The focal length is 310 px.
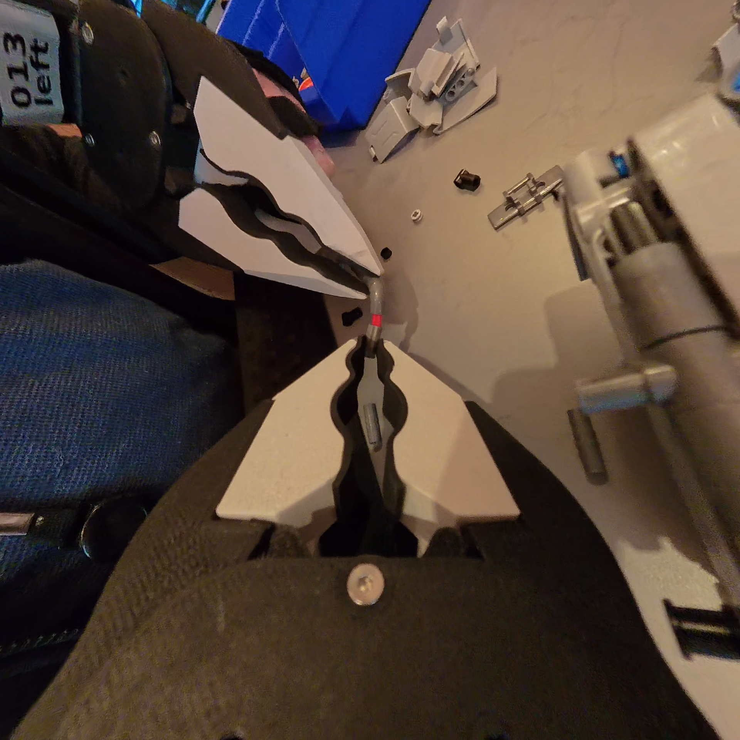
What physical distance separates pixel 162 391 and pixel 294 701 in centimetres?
20.5

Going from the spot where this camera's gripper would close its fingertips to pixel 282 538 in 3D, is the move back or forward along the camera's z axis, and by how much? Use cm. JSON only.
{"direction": "back", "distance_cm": 9.4}

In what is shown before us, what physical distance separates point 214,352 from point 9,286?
0.118 m

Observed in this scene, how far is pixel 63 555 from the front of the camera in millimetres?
142

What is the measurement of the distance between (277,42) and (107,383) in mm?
437

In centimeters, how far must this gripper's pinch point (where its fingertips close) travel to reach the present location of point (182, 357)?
15.5

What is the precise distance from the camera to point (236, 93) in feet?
0.396

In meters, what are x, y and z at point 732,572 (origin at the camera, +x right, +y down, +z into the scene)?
(0.057, 0.032, 0.049)

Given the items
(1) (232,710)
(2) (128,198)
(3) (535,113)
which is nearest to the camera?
(1) (232,710)

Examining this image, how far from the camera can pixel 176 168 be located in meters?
0.149

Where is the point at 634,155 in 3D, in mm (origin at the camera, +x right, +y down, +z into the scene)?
(50, -40, 58)

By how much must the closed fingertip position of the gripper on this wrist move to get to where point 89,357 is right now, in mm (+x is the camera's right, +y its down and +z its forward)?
(-161, 7, 25)

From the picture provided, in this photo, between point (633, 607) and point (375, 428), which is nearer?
point (633, 607)

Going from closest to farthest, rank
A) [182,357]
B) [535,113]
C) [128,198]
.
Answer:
[128,198] < [535,113] < [182,357]

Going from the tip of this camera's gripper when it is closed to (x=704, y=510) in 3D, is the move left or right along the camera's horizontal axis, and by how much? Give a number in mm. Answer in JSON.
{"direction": "right", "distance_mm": 51}

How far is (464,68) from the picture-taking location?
20.2 centimetres

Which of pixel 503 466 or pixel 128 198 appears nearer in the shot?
pixel 503 466

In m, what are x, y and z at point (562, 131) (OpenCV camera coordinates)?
(0.102, -0.126, 0.164)

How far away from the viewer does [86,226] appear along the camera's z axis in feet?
0.808

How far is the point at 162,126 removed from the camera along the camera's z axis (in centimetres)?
13.3

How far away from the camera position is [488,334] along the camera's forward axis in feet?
0.526

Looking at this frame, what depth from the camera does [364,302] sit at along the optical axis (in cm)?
22.7

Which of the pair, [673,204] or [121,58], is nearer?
[673,204]

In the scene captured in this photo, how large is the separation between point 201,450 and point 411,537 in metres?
0.144

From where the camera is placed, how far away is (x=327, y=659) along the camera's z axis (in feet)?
0.137

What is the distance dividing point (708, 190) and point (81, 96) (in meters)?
0.225

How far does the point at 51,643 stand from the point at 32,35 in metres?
0.237
